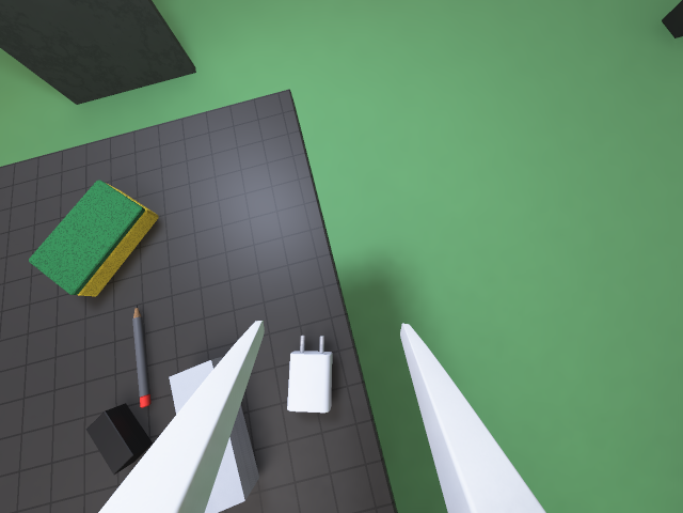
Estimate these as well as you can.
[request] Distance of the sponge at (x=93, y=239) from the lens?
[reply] About 26.4 centimeters.
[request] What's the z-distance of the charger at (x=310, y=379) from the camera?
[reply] About 22.2 centimeters.
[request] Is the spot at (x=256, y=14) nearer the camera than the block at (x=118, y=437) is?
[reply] No.
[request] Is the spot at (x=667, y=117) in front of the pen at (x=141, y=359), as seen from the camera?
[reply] No.
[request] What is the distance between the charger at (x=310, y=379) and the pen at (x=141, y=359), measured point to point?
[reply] About 17.7 centimeters.
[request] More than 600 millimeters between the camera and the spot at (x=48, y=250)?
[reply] No.
